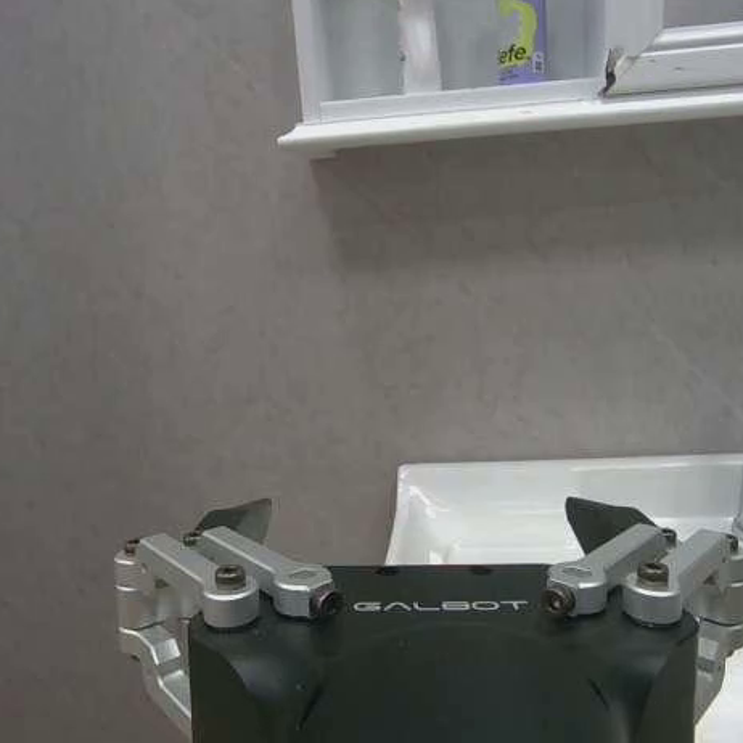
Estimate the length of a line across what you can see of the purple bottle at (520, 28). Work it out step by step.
Real span ≈ 4.1 cm
Edges: (500, 28), (545, 28)
Span in the image = 545 - 500 = 45 px
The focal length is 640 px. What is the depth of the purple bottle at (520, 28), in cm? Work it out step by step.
Depth = focal length * real span / span in the image = 640 * 4.1 / 45 = 58.3 cm
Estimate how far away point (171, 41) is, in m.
0.696
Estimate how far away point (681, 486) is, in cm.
72.9
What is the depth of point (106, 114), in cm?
72.3
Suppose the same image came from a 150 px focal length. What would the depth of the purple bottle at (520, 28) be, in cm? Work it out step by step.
Depth = focal length * real span / span in the image = 150 * 4.1 / 45 = 13.7 cm
